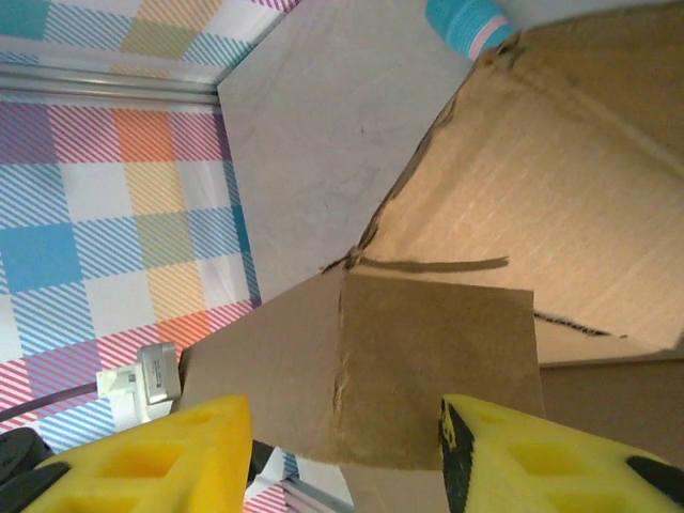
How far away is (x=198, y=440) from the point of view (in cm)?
7.0

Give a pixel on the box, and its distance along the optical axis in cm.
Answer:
(428, 363), 10.2 cm

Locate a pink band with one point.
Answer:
(486, 36)

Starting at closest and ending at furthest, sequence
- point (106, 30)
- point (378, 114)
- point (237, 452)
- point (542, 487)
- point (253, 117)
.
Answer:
point (542, 487), point (237, 452), point (378, 114), point (106, 30), point (253, 117)

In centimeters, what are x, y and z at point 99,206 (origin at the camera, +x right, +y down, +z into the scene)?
(-36.3, -7.8, 63.8)

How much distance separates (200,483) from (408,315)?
0.062 meters

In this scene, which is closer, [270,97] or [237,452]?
[237,452]

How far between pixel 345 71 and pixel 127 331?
49.6 centimetres

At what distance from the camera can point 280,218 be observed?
2.117 feet

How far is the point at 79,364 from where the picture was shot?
599mm

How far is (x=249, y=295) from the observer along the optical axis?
0.788 metres

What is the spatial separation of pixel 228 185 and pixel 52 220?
28.8 cm

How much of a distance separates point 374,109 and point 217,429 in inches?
17.51

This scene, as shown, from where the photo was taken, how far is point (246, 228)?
73.3 centimetres

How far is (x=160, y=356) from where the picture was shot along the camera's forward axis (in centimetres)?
30.7

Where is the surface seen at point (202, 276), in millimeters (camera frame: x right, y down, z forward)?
(-235, 32, 732)

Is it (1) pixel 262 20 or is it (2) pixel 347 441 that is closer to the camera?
(2) pixel 347 441

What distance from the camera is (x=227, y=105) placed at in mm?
709

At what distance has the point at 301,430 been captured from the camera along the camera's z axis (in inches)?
4.34
